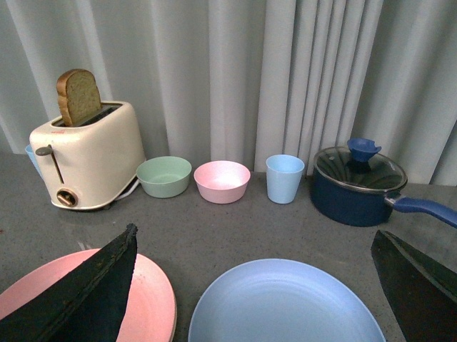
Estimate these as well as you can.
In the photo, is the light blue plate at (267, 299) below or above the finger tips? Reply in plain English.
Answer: The light blue plate at (267, 299) appears below the finger tips in the photo.
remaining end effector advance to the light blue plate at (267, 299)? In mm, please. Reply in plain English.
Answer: The remaining forward travel before the fingers are even with the light blue plate is 173 millimeters.
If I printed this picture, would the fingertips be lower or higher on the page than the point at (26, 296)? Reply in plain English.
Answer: The fingertips are higher in the picture.
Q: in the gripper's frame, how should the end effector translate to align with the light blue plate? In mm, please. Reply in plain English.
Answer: In the plane perpendicular to the gripper's axis, the tool must move to align with the light blue plate by 44 millimeters right and 271 millimeters down.
